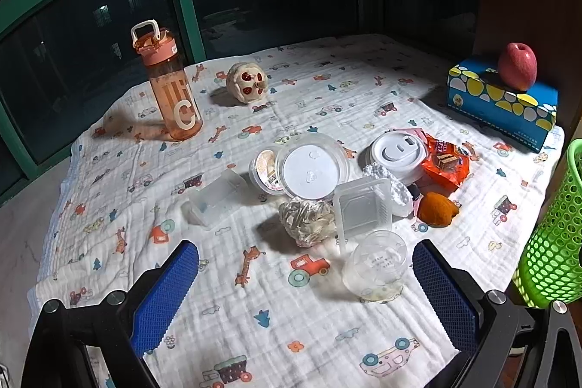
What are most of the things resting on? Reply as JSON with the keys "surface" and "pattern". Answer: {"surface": "white cloth", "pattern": "cartoon vehicles and animals"}
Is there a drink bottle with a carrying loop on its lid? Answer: Yes, there is.
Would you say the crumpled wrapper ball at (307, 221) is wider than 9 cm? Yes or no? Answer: no
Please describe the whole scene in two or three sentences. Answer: A pale cloth printed with cartoon vehicles and animals is spread out, with a group of clear plastic containers, lids, crumpled wrapping and a bright snack packet in the middle. A bottle and a round, pale object with dark red patches are toward the back left, and a red fruit sits on a patterned box at the back right. Two black gripper fingers with blue pads reach in from the bottom, and a green basket is at the right edge.
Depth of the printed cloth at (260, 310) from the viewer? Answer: 23.6 cm
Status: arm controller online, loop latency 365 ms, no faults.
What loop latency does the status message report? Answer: 365 ms
